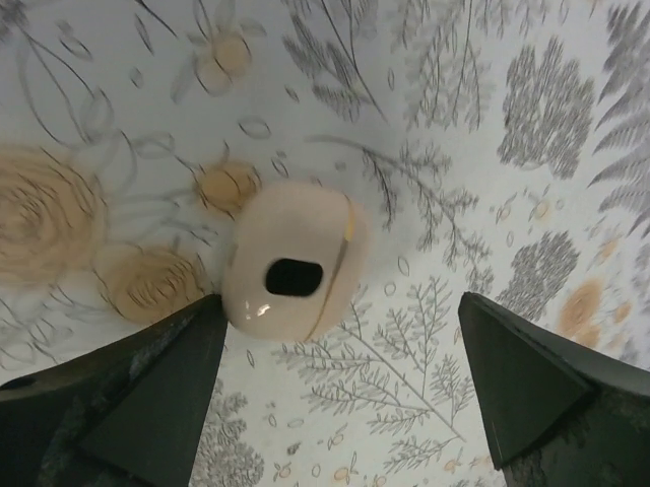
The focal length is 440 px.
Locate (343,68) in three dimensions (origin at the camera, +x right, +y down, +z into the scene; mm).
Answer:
(6, -56, 140)

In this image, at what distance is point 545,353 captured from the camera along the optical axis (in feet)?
0.286

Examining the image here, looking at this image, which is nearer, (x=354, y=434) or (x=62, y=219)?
(x=62, y=219)

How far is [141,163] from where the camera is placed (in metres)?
0.125

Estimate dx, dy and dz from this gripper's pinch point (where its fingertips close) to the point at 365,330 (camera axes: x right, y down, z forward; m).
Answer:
(0.012, 0.018, 0.042)

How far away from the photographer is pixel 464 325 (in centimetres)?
14.4

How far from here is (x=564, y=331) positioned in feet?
0.893

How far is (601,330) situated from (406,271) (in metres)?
0.197

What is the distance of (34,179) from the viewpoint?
11.5 cm

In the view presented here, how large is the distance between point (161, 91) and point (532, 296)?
0.694 ft

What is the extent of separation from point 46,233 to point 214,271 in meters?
0.049

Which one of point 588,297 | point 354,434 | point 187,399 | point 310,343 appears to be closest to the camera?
point 187,399

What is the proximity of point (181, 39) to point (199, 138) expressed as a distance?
2.6cm

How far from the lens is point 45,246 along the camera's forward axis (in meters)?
0.122

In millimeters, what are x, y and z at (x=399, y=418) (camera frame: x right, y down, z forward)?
(39, 92, 228)

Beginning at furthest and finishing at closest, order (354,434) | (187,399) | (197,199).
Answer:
(354,434), (197,199), (187,399)

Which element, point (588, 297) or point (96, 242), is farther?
point (588, 297)

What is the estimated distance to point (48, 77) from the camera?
10.8 centimetres

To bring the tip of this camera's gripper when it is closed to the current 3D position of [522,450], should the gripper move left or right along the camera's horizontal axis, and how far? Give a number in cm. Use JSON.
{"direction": "right", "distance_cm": 3.8}

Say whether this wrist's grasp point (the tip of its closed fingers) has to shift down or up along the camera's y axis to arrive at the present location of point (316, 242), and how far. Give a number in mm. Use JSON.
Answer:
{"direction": "up", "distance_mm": 20}

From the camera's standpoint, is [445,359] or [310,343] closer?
[310,343]

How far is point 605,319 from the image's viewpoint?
29.2 centimetres

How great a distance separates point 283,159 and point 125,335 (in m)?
0.076

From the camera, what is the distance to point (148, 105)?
120 millimetres

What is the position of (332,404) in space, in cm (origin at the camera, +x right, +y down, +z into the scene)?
(0.4, 7.4, 20.0)

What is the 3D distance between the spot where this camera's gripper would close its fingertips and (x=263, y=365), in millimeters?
47

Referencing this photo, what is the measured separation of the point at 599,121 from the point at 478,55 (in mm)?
90
